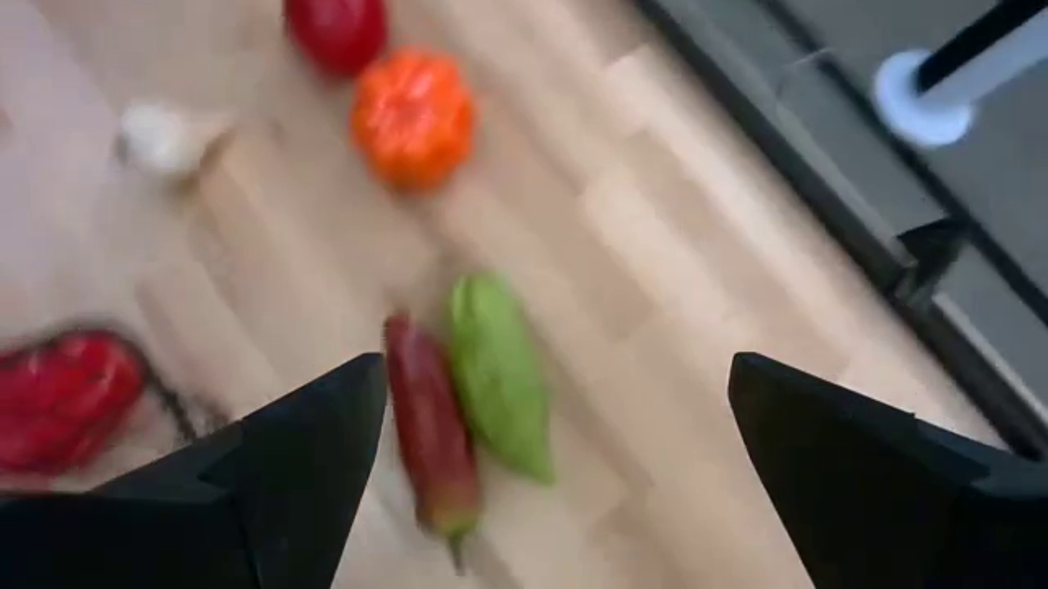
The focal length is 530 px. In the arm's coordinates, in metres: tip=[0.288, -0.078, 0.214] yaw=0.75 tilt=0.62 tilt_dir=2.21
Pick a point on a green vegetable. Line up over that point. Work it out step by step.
Green vegetable: at (500, 385)
Where the gripper would land: (513, 408)
Gap right in the image ≈ -0.008 m
Gap up in the image ≈ 0.012 m
Image right, in the arm's axes = (cos(yaw), sin(yaw)) = (cos(0.75), sin(0.75)) = (0.732, 0.682)
Image up, in the arm's axes = (-sin(yaw), cos(yaw)) = (-0.682, 0.732)
Move = gap right · image right + gap up · image up = -0.008 · (0.732, 0.682) + 0.012 · (-0.682, 0.732) = (-0.014, 0.003) m
Target = tip + move = (0.288, -0.078) + (-0.014, 0.003) = (0.274, -0.075) m
Distance to move = √((-0.014)² + 0.003²) = 0.014 m
Lined up before moving (within 0.02 m)? 0.014 < 0.02, so yes
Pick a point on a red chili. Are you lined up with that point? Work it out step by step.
Red chili: at (429, 429)
Where the gripper would land: (513, 408)
Gap right in the image ≈ -0.046 m
Gap up in the image ≈ -0.011 m
Image right, in the arm's axes = (cos(yaw), sin(yaw)) = (cos(0.75), sin(0.75)) = (0.732, 0.682)
Image up, in the arm's axes = (-sin(yaw), cos(yaw)) = (-0.682, 0.732)
Move = gap right · image right + gap up · image up = -0.046 · (0.732, 0.682) + (-0.011) · (-0.682, 0.732) = (-0.026, -0.039) m
Target = tip + move = (0.288, -0.078) + (-0.026, -0.039) = (0.262, -0.117) m
Distance to move = √((-0.026)² + (-0.039)²) = 0.047 m
Lined up (within 0.02 m)? 0.047 ≥ 0.02, so no
